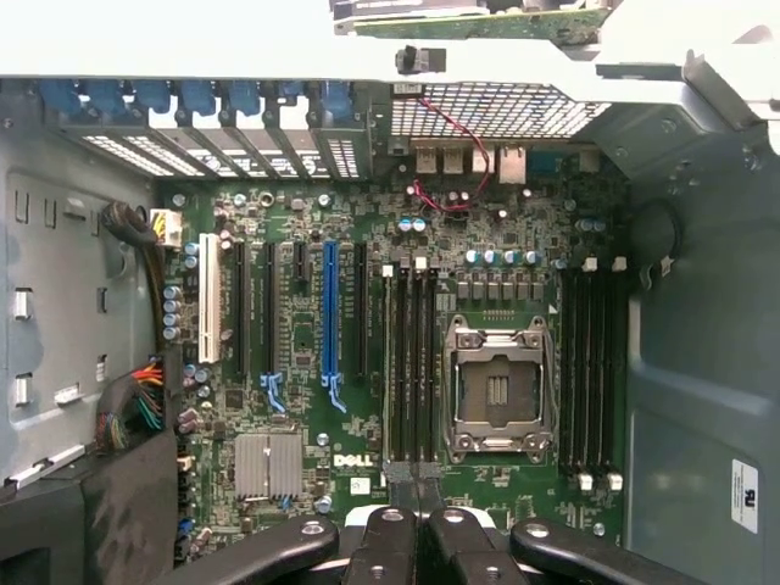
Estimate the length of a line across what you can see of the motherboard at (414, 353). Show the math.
Actual span ≈ 31.2 cm
Endpoints: (184, 362), (624, 345)
Span in pixels = √((624 - 184)² + (362 - 345)²) = 440 px
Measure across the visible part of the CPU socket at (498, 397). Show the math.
Actual span ≈ 8.6 cm
Endpoints: (498, 329), (498, 451)
Span in pixels = 451 - 329 = 122 px
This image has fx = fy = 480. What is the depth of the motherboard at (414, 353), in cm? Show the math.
Depth = focal length × actual span / span in pixels = 480 × 31.2 / 440 = 34.0 cm
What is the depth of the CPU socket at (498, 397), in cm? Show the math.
Depth = focal length × actual span / span in pixels = 480 × 8.6 / 122 = 33.8 cm
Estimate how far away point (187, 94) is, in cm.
21.5
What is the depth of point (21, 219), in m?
0.21
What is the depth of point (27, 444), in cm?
21.8
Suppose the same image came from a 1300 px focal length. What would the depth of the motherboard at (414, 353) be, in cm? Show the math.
Depth = focal length × actual span / span in pixels = 1300 × 31.2 / 440 = 92.2 cm
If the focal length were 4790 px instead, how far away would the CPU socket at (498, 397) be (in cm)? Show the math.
Depth = focal length × actual span / span in pixels = 4790 × 8.6 / 122 = 337.7 cm
